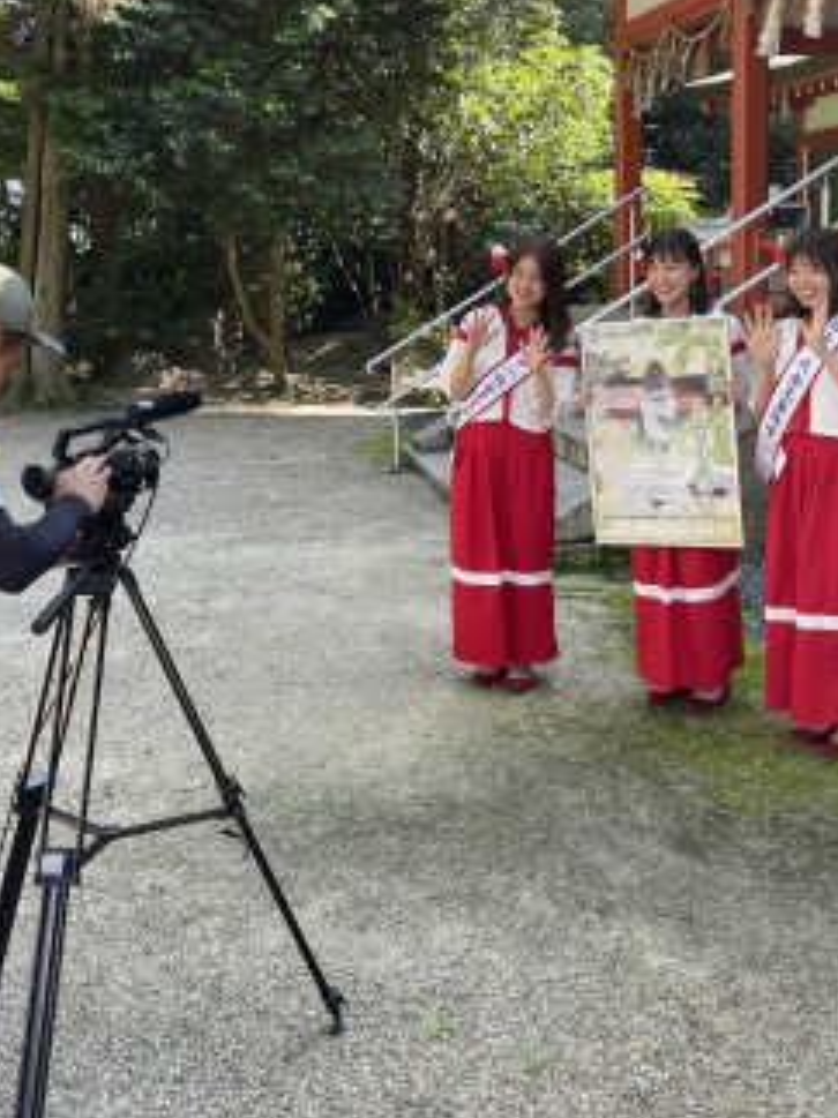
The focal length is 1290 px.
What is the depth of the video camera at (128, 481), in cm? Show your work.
Edge pixels: (198, 392), (81, 560)
Actual size ≈ 34.2 cm
Size in pixels = sqrt((198 - 81)^2 + (560 - 392)^2) = 205 px
Distance from the camera = focal length * actual size / size in pixels = 1290 * 34.2 / 205 = 215.2 cm
